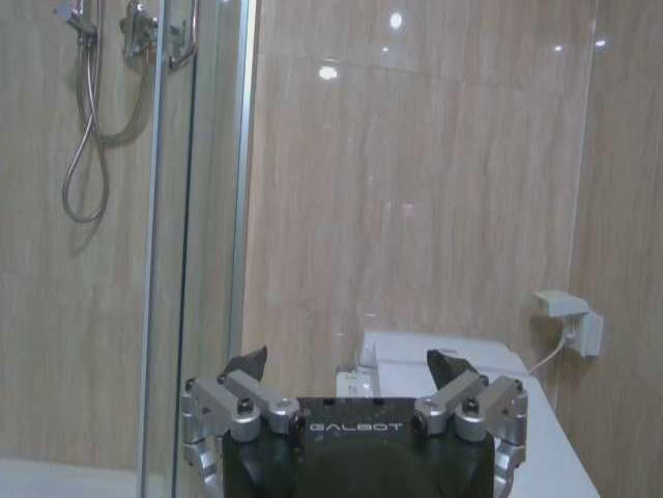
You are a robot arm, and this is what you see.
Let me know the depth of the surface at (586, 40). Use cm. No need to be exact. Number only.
107

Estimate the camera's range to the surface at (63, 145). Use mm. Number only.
983

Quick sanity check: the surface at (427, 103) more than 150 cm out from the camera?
Nope

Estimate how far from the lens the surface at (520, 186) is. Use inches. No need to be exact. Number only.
42

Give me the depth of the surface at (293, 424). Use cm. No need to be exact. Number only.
12

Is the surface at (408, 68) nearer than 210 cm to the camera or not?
Yep

